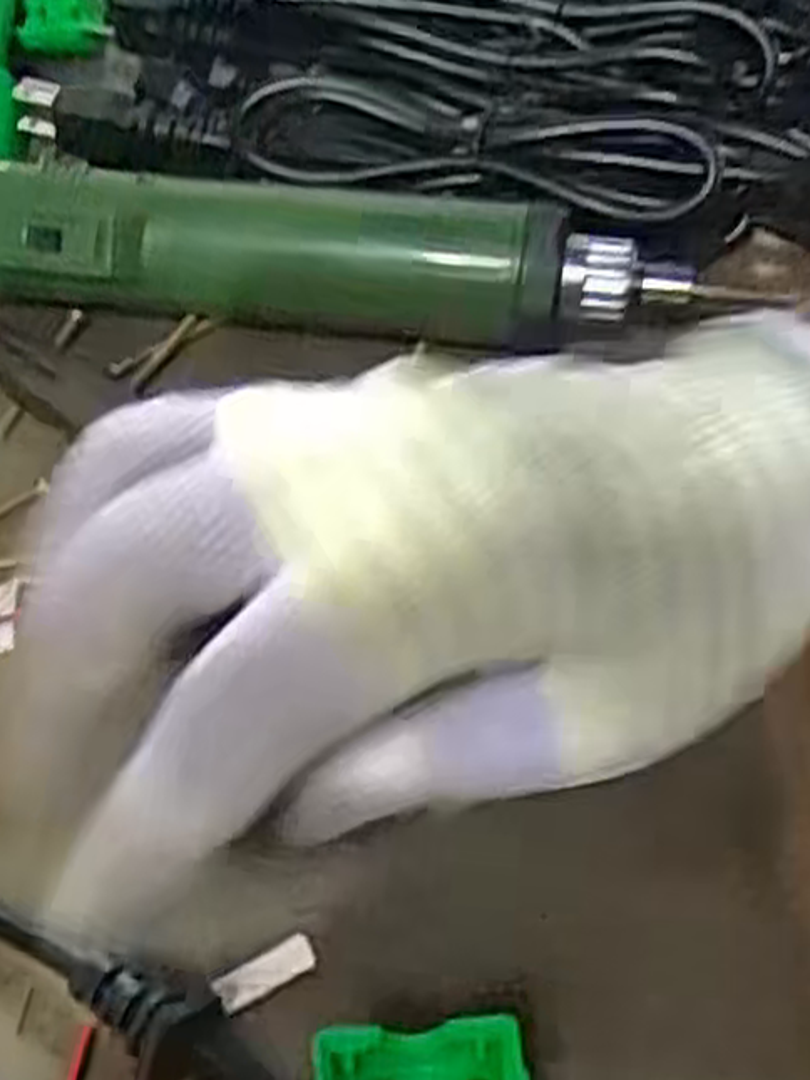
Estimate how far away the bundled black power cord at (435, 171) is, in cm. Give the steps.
Opposite edges: (13, 95), (718, 185)
Real span: about 22.9 cm
Span in the image = sqrt((718 - 13)^2 + (185 - 95)^2) = 711 px
Focal length: about 1270 px
Distance = focal length * real span / span in the image = 1270 * 22.9 / 711 = 40.9 cm
